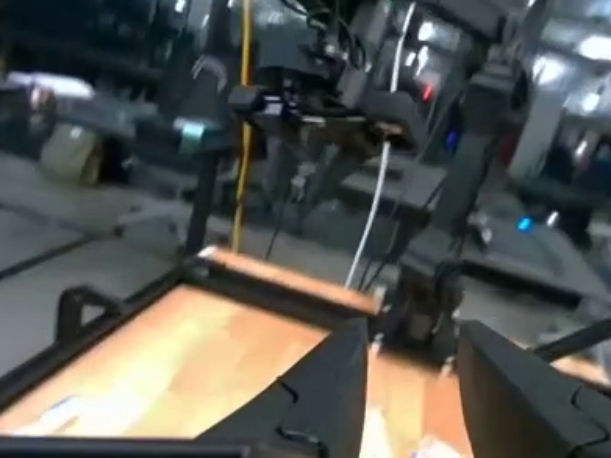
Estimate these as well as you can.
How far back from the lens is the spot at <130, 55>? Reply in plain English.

Close to 3.72 m.

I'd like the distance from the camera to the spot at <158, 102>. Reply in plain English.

Looks like 3.30 m.

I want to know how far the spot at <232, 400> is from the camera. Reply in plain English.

Roughly 0.55 m.

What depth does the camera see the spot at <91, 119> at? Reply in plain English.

That's 2.16 m.

